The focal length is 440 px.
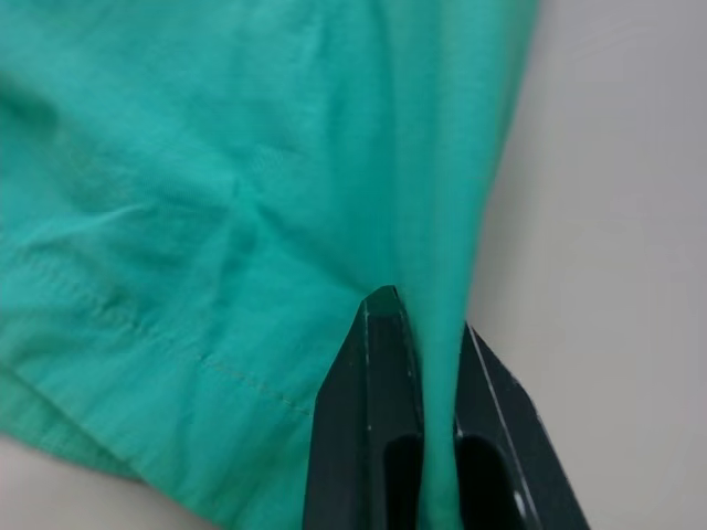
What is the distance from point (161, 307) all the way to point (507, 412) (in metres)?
0.07

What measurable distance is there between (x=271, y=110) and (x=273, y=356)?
0.06 metres

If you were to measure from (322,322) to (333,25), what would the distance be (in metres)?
0.07

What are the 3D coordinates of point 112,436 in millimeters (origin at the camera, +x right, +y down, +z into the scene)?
(-48, 34, 86)

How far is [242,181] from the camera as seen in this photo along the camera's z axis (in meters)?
0.10

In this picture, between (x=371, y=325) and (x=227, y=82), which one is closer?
(x=371, y=325)

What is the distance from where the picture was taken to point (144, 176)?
0.327ft

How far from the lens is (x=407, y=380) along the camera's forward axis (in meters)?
0.06

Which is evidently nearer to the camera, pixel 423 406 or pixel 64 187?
pixel 423 406

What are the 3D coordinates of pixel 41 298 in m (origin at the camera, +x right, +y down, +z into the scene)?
(-0.068, 0.007, 0.093)

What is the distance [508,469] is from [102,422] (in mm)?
78

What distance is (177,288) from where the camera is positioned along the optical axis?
0.10 meters

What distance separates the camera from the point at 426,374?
0.212ft

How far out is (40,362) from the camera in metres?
0.09

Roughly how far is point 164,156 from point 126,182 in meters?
0.01

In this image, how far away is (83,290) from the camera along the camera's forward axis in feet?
0.31

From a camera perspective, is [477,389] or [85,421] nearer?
[477,389]

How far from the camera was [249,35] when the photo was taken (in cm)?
10.7

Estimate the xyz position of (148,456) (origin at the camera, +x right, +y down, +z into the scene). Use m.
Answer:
(-0.040, 0.038, 0.084)

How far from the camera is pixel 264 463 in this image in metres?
0.08

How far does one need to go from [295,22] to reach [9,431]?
4.41 inches
